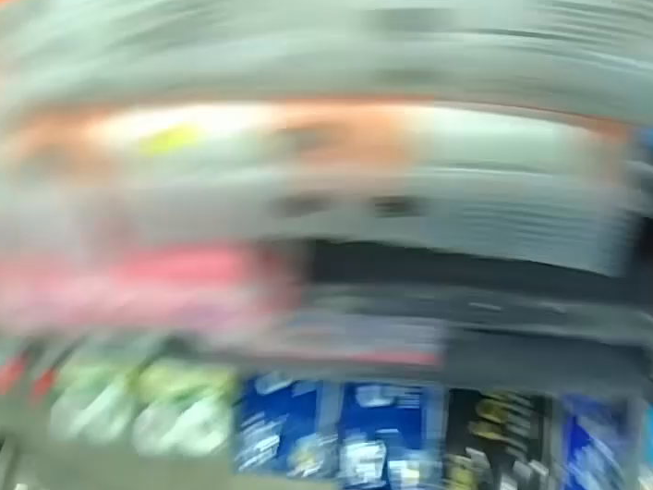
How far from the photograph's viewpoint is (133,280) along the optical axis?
490mm

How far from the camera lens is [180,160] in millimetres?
279

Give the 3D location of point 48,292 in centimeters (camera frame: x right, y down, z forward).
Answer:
(-28.0, 3.8, 52.5)

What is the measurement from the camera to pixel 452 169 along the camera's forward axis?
0.26 metres

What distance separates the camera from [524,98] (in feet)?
0.70

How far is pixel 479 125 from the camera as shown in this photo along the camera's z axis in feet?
0.78

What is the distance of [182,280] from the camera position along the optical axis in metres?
0.49

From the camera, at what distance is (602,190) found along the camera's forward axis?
0.26m

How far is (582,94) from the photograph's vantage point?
0.664 ft

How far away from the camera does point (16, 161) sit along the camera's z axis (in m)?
0.28
